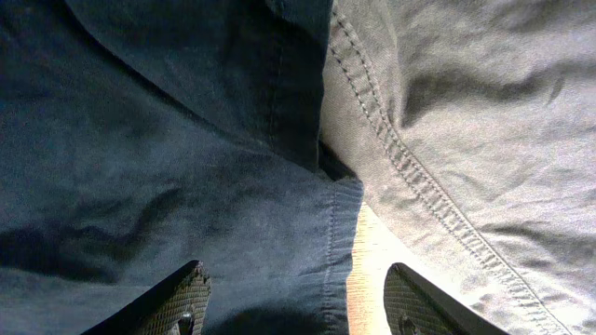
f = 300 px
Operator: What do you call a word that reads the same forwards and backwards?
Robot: A palindrome
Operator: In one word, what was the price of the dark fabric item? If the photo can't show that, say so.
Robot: Unknown
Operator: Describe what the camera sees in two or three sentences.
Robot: A dark blue-grey piece of fabric lies on the left, with a folded layer near the top, and a paler grey-beige piece with a stitched seam lies on the right. Between them, near the bottom, a light wood-like surface shows. Two dark gripper fingertips reach in from the bottom edge.
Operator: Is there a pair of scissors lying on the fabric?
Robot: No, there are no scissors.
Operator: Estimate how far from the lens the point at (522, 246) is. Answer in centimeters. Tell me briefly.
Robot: It's about 14.6 cm away.
